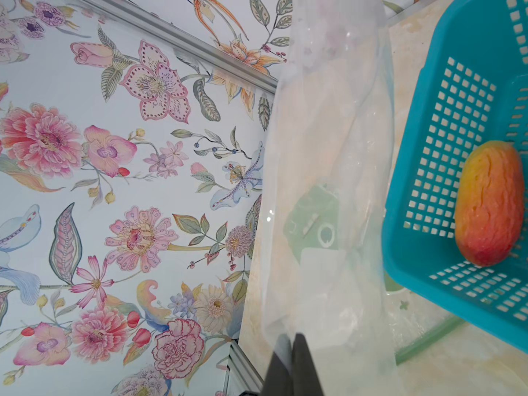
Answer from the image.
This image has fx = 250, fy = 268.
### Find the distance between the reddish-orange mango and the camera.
0.226m, roughly.

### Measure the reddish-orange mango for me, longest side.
I'd put the reddish-orange mango at 0.114m.

